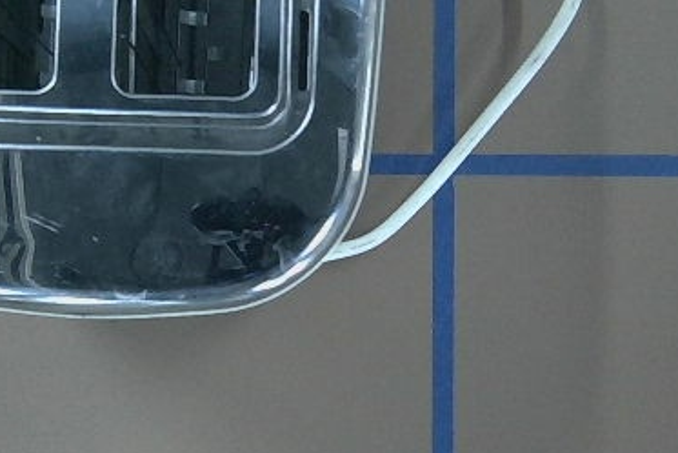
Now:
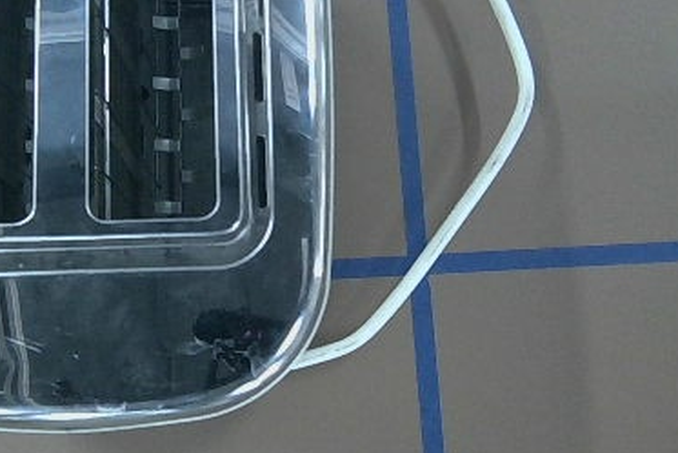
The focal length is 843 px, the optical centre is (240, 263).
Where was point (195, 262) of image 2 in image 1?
[226, 146]
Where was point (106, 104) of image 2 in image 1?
out of view
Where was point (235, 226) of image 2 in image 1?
[271, 109]
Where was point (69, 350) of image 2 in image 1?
[88, 232]
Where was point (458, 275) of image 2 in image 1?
[484, 178]
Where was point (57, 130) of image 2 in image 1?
out of view
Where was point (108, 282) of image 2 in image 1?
[132, 162]
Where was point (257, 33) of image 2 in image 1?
out of view
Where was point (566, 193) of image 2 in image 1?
[605, 98]
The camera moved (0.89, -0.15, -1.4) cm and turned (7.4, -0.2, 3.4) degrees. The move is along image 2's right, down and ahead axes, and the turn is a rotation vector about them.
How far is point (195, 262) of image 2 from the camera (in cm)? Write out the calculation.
Match in image 1: (226, 146)
Lens distortion: small
Without the rotation = (226, 146) rotated by (-7.4, 0.2, -3.4) degrees = (225, 256)
Parallax in x = 225 − 195 = 30 px
Pixels from centre = 225 − 240 = -15 px
Depth = (focal length × move right − pixels from centre × move ahead) ÷ parallax = (843 × 0.89 − (-15) × (-1.4)) ÷ 30 = (750.27 − 21) ÷ 30 = 729.27 ÷ 30 = 24.3 cm
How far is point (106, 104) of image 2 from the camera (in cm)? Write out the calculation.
Match in image 1: out of view, so can't triangulate
Depth by eye ≈ 27.3 cm
